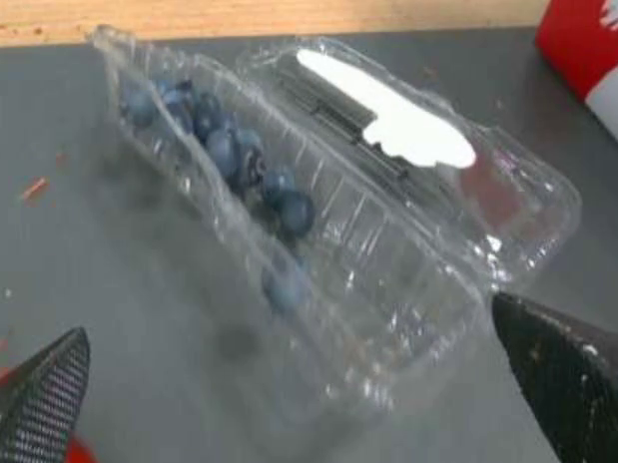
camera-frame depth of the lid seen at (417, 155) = 288 millimeters.
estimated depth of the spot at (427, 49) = 397 millimeters.
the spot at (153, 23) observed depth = 378 millimeters.
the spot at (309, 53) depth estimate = 365 millimeters.
